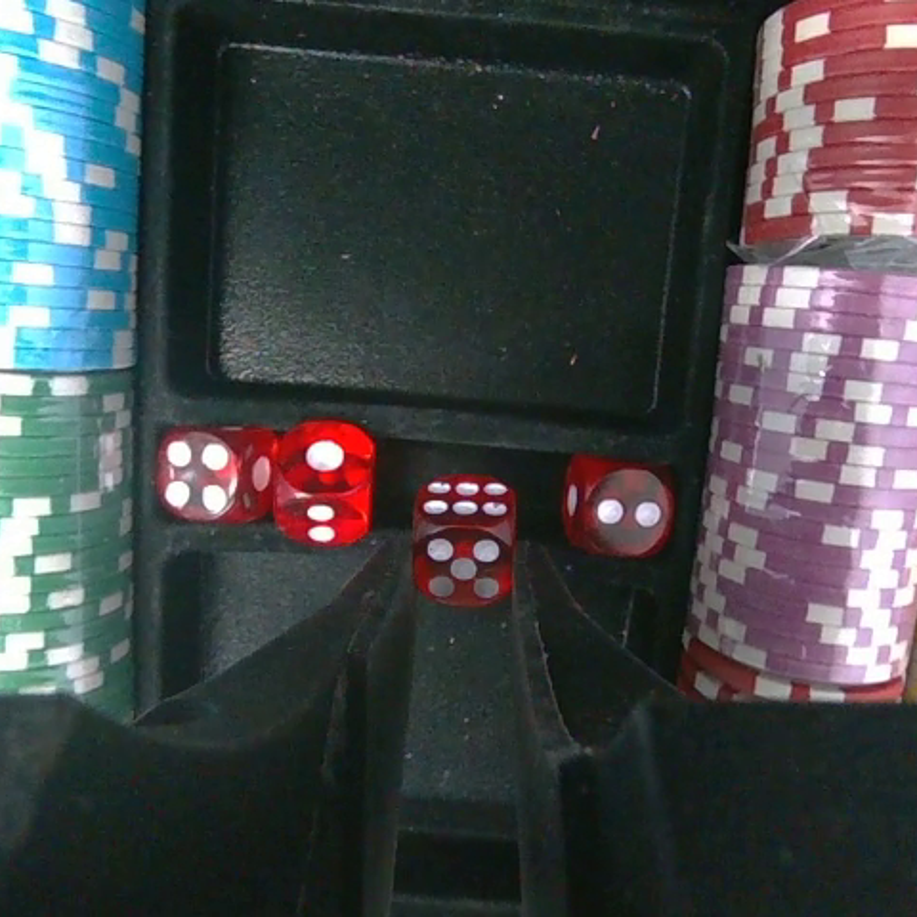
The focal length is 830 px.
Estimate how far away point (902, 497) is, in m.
0.133
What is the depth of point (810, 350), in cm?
13.1
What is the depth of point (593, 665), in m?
0.085
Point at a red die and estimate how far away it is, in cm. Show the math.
Location: (213, 478)
Opposite edges: (155, 475), (270, 475)
Size in the image = 270 - 155 = 115 px
True size ~ 2.1 cm
Depth = focal length * true size / size in the image = 830 * 2.1 / 115 = 15.2 cm
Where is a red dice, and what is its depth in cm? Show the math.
Location: (618, 491)
Opposite edges: (563, 500), (671, 515)
Size in the image = sqrt((671 - 563)**2 + (515 - 500)**2) = 109 px
True size ~ 2.0 cm
Depth = focal length * true size / size in the image = 830 * 2.0 / 109 = 15.2 cm
